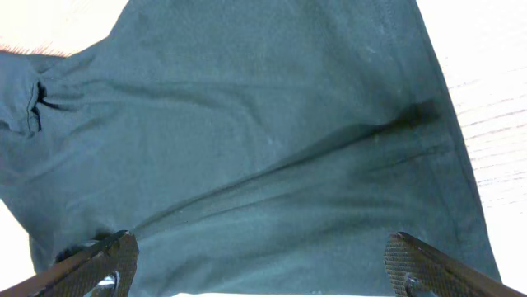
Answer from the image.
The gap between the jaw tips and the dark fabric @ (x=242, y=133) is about 0.162 m.
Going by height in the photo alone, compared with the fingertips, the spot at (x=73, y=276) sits lower.
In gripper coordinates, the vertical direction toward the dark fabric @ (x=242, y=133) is down.
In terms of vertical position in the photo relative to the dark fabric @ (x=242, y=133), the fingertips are further down.
